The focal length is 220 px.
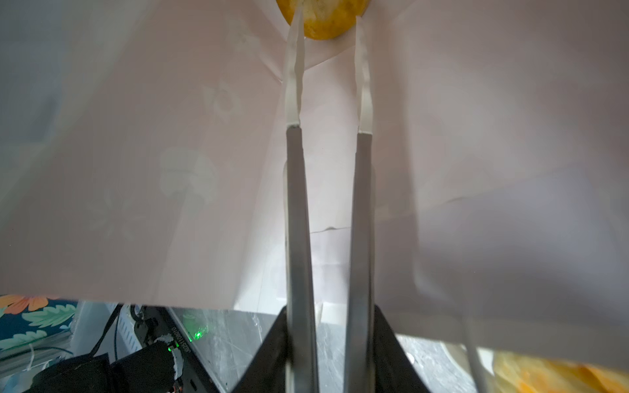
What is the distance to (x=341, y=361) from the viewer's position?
8.59 inches

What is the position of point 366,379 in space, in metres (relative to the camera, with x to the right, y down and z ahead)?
(0.015, 0.049, 0.064)

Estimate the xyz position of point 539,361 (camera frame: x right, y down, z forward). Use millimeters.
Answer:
(120, 83, 113)

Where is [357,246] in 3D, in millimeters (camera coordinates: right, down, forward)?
(17, 18, 85)

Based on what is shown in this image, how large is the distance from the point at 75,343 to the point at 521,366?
0.77 meters

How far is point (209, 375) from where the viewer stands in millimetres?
314

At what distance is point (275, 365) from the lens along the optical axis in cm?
7.0

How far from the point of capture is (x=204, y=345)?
32.3 cm

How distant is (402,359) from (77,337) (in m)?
0.74

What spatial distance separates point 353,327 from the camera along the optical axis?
75 millimetres

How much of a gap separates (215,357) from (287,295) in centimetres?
30.9

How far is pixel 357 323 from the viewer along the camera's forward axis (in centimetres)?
7.5

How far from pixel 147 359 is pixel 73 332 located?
0.39 metres

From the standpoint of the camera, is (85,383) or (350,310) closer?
(350,310)

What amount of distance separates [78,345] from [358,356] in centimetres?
71.5

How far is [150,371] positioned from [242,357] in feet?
0.39

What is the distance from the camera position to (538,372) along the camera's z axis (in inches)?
4.41

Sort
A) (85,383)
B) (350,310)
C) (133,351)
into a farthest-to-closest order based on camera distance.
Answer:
(133,351), (85,383), (350,310)

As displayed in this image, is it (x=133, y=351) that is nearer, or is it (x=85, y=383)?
(x=85, y=383)

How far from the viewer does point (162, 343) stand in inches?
13.06

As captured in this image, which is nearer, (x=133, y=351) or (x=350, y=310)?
(x=350, y=310)

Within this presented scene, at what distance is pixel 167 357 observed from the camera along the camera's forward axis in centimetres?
31.6

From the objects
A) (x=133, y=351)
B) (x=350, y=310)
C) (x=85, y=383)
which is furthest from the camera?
(x=133, y=351)
